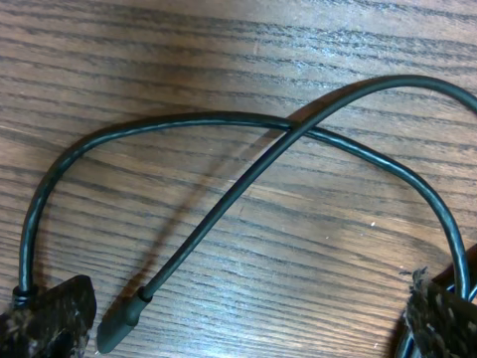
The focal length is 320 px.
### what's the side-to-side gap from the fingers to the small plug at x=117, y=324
5.2 centimeters to the left

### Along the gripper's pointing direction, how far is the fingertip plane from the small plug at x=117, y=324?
1.7 centimeters

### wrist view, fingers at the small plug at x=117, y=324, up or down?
Down

